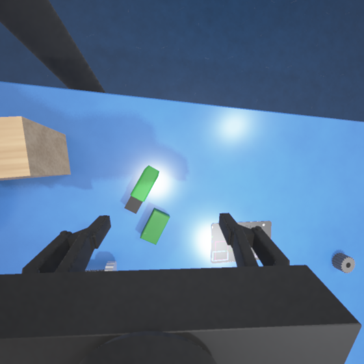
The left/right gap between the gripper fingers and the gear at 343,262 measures 9.7 inches right.
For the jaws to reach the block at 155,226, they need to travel 0.6 inches left, 1.2 inches down and 1.5 inches forward.
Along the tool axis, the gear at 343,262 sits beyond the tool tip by 2.0 inches.
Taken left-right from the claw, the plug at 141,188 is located 1.1 inches left.
